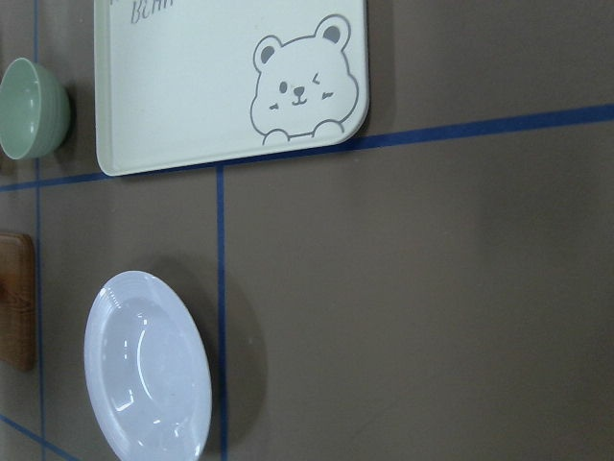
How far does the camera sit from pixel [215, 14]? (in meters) 0.449 m
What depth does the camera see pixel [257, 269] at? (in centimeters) 42.3 cm
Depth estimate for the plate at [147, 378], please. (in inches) 20.0 in
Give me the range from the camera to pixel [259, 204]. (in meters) 0.420 m
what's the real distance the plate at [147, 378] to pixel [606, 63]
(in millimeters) 514 mm
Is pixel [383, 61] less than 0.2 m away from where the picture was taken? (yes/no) no
